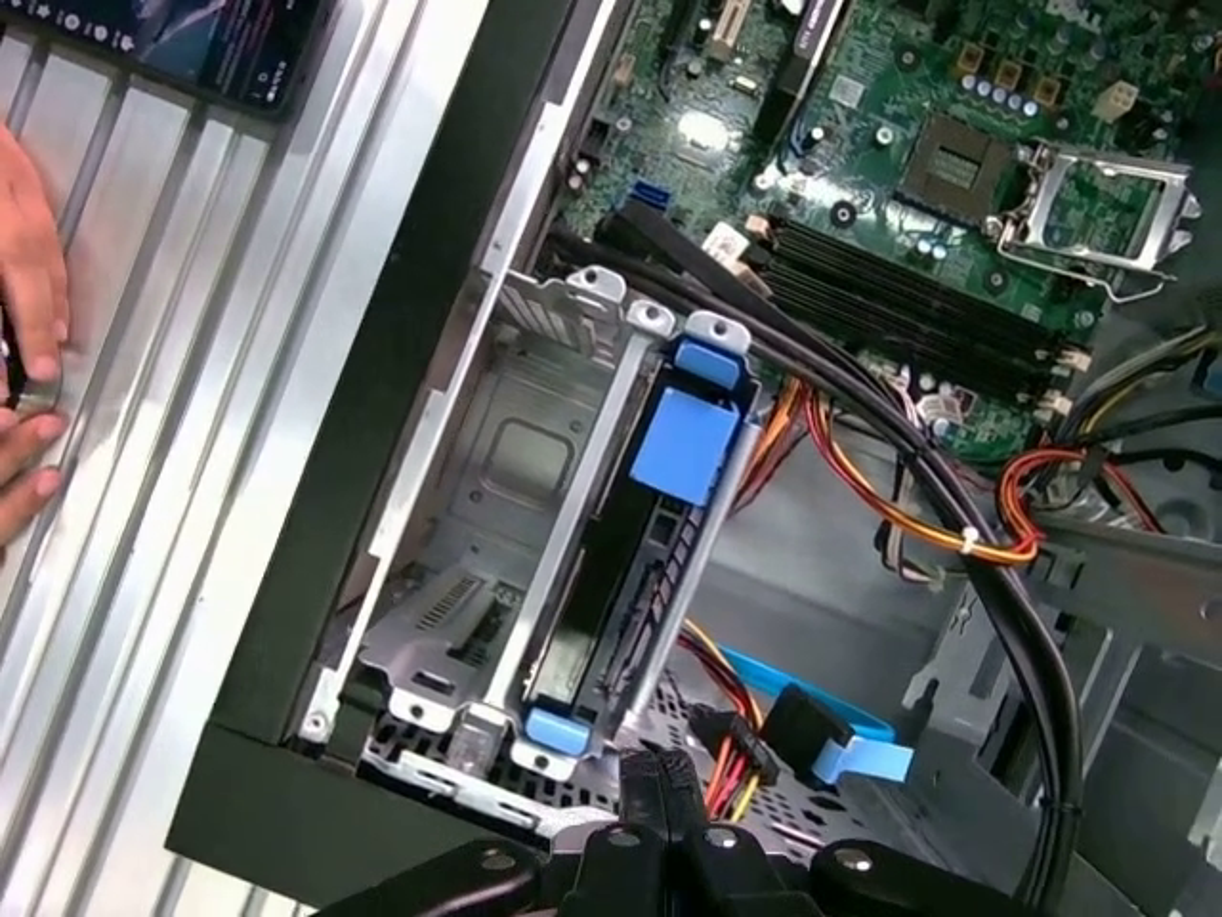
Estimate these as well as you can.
<question>Can I get the width of the processor chip at (957,167) (inches)?</question>
<answer>1.6 inches</answer>
<question>If I drew a straight line from the motherboard at (875,167) to the phone at (235,52), how long would it be (inches)?</question>
<answer>11.5 inches</answer>
